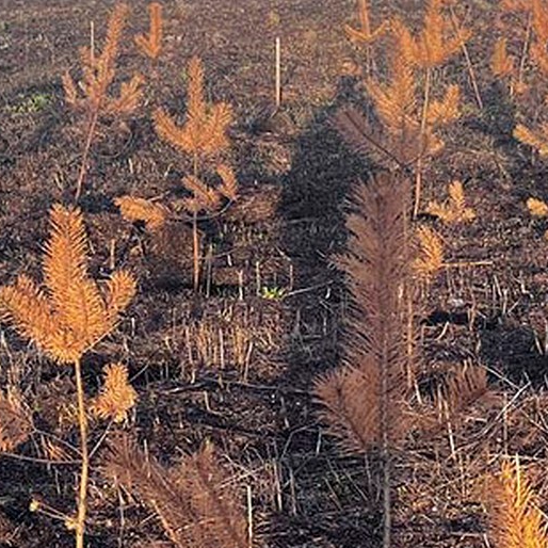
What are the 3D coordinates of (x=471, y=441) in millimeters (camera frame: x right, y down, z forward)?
(858, 730, 4721)

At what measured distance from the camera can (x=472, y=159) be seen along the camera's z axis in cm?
1054

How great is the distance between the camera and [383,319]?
2.39 metres

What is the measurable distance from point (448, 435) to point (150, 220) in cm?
350

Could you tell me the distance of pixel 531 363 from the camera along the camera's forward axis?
5.71 metres

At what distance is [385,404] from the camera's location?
244 centimetres

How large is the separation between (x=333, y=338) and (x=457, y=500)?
1.82 meters

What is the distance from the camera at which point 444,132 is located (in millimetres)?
11621

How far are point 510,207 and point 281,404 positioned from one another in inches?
168

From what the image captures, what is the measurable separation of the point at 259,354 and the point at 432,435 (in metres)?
1.31

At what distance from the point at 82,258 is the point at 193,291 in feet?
12.9

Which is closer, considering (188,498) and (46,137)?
(188,498)

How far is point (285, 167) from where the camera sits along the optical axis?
10.3 m

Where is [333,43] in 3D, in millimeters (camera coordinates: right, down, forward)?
(1081, -4256, 19758)

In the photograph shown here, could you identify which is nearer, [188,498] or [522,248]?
[188,498]

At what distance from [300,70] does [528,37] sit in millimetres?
4165

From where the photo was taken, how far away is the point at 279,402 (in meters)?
5.25

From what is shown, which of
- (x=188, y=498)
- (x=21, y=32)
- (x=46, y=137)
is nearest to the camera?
(x=188, y=498)

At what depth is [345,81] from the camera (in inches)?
610

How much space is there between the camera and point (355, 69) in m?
16.1

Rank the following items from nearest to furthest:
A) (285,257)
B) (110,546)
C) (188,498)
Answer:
(188,498)
(110,546)
(285,257)

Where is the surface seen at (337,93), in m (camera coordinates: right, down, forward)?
(0.85, -2.44, 14.48)

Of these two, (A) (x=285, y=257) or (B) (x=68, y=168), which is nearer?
(A) (x=285, y=257)
